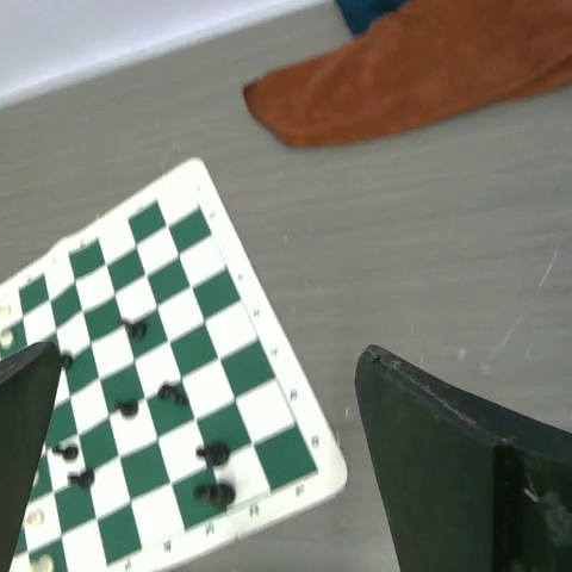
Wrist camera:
The forward distance from the fingertips along the gripper's pointing direction to the black pawn located at (217, 493) is forty-seven millimetres.
Compared with the jaws, the board located at (150, 268) is off to the left.
The arm's lateral step to align the jaws with the black pawn located at (217, 493) is six millimetres right.
